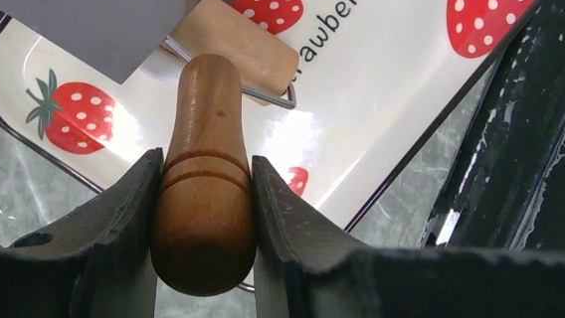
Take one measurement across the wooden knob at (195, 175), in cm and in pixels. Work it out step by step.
True size ≈ 2.4 cm
Endpoints: (164, 175), (249, 175)
Apparent size = 249 - 164 = 85 px
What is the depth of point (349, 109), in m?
0.302
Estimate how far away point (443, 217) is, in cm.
33.3
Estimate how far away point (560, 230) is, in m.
0.344
